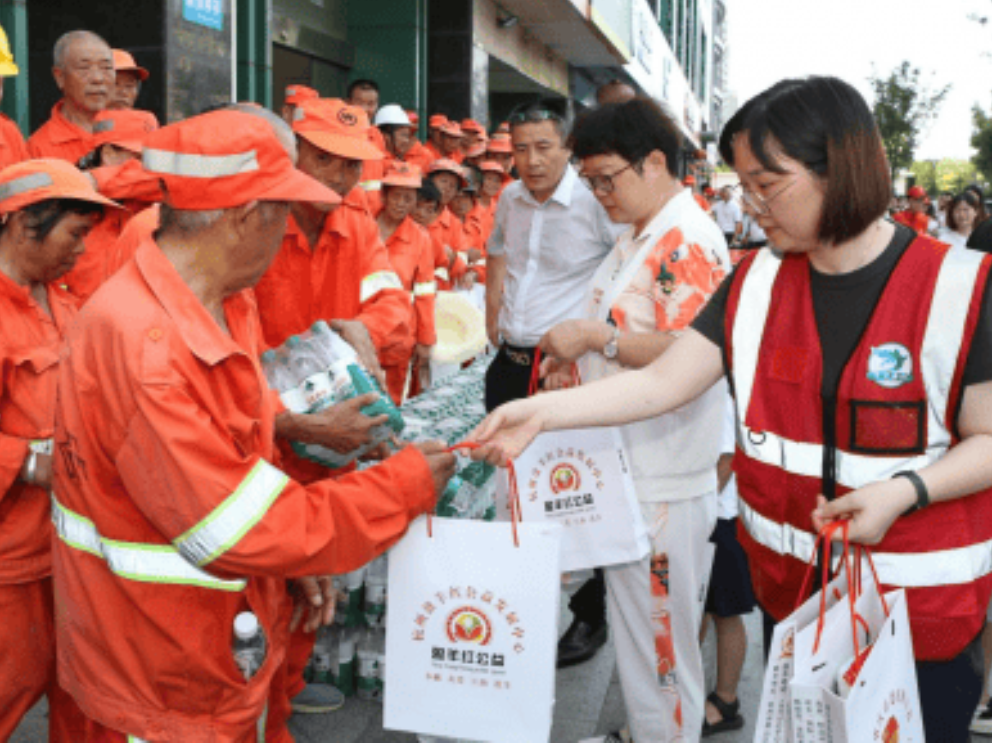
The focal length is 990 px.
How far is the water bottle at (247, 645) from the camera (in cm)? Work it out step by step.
Opposite edges: (249, 610), (249, 680)
Physical size: about 14.5 cm
Size in pixels = 680 - 610 = 70 px
Depth = focal length * physical size / size in pixels = 990 * 14.5 / 70 = 205.1 cm
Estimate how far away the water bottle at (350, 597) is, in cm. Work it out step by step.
Opposite edges: (357, 569), (355, 626)
Physical size: about 22.6 cm
Size in pixels = sqrt((357 - 355)^2 + (626 - 569)^2) = 57 px
Depth = focal length * physical size / size in pixels = 990 * 22.6 / 57 = 392.5 cm
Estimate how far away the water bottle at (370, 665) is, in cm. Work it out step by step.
Opposite edges: (370, 629), (370, 700)
Physical size: about 27.5 cm
Size in pixels = 700 - 629 = 71 px
Depth = focal length * physical size / size in pixels = 990 * 27.5 / 71 = 383.5 cm
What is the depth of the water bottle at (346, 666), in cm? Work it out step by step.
Opposite edges: (348, 627), (344, 696)
Physical size: about 27.0 cm
Size in pixels = sqrt((348 - 344)^2 + (696 - 627)^2) = 69 px
Depth = focal length * physical size / size in pixels = 990 * 27.0 / 69 = 387.4 cm
